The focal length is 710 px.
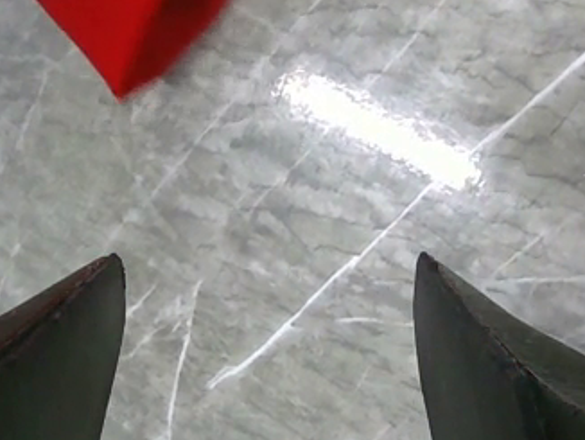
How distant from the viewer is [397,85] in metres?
0.230

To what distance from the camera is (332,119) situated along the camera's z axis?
0.246m

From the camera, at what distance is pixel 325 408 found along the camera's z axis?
0.278m

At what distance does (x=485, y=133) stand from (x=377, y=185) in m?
0.042

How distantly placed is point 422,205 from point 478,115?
0.117 feet

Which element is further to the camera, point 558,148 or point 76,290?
point 558,148

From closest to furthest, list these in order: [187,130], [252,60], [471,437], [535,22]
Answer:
[471,437] < [535,22] < [252,60] < [187,130]

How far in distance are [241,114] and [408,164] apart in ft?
0.226

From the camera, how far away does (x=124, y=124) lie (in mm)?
298

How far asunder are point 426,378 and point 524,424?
6.0cm

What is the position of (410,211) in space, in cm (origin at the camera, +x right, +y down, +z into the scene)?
(4.0, -0.3, 23.9)

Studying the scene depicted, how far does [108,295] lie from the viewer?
0.138 meters

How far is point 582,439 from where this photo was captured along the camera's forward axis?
6.4cm

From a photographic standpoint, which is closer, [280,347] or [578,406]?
[578,406]

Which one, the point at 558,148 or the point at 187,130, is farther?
the point at 187,130

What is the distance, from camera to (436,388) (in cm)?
12.8

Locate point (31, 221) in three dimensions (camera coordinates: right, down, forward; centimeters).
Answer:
(-12.8, 0.1, 34.6)

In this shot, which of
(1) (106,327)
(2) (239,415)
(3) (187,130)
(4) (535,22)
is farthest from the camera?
(2) (239,415)

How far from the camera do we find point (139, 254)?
312 millimetres

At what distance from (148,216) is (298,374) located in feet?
0.303

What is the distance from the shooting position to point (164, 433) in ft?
1.087

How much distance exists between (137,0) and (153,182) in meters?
0.074

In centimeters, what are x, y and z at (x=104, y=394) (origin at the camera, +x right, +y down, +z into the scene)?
(-3.6, 3.3, 13.7)
